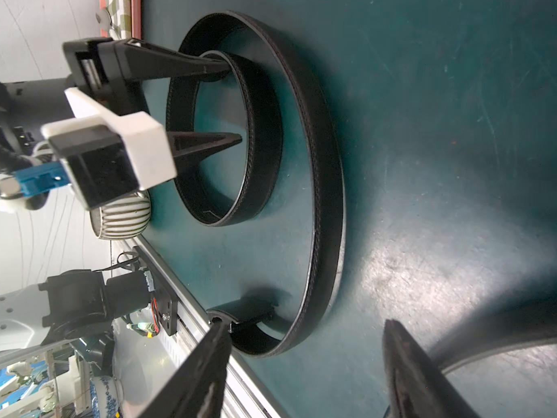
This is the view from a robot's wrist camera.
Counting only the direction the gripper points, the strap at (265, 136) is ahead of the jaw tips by 16 cm.
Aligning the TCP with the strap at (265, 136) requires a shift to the left.
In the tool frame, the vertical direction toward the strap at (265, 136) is up.
